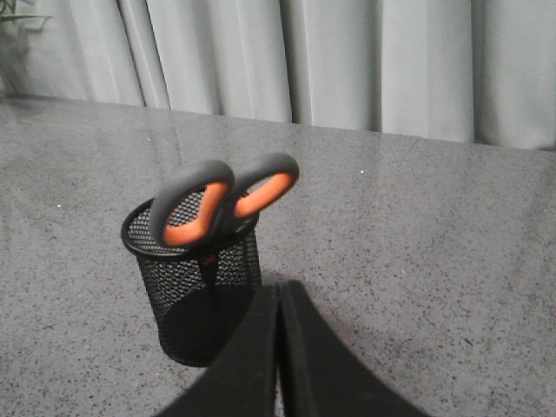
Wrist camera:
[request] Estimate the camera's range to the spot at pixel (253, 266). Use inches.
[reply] Approximately 10.4 inches.
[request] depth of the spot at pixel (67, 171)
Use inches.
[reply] Approximately 23.8 inches.
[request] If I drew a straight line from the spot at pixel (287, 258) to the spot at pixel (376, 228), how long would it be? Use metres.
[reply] Approximately 0.097 metres.
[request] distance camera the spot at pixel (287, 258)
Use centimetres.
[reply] Approximately 38.6 centimetres.
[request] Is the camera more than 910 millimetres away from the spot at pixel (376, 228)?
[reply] No.
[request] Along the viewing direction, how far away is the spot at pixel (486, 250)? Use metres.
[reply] Approximately 0.373 metres.
